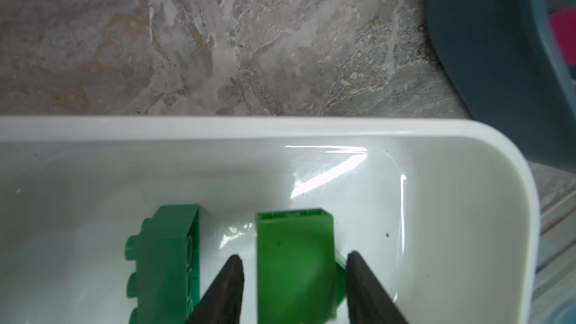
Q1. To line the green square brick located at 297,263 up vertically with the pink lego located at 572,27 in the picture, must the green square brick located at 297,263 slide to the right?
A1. yes

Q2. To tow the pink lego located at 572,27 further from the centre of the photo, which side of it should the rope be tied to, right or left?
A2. right

